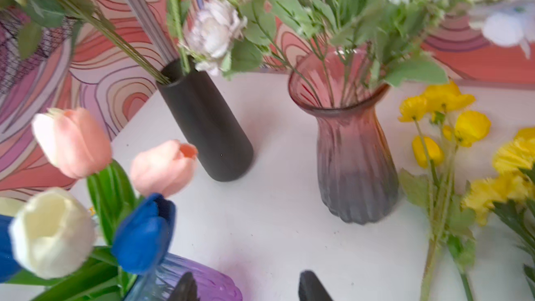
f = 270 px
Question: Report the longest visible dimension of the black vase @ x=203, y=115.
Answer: 22.2 centimeters

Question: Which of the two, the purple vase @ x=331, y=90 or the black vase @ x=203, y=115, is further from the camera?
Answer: the black vase

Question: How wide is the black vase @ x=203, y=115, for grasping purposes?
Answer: 8.5 centimeters

